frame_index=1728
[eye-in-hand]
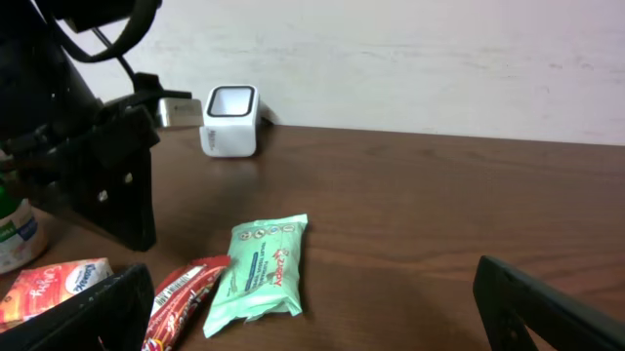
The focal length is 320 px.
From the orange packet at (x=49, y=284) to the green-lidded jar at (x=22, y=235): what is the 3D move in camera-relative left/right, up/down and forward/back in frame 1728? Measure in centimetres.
left by 6.1 cm / up by 3.4 cm / forward by 4.2 cm
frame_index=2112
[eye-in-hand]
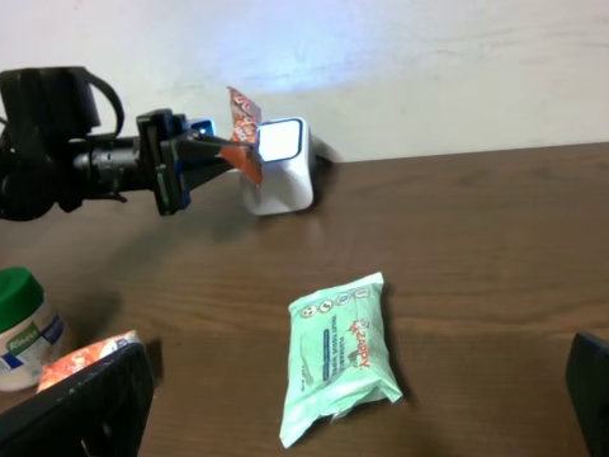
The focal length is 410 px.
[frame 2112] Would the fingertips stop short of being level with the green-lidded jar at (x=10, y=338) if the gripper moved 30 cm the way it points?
no
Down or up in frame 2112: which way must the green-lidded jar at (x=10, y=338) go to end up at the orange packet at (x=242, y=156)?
up
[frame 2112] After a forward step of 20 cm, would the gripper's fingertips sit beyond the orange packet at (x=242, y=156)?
no
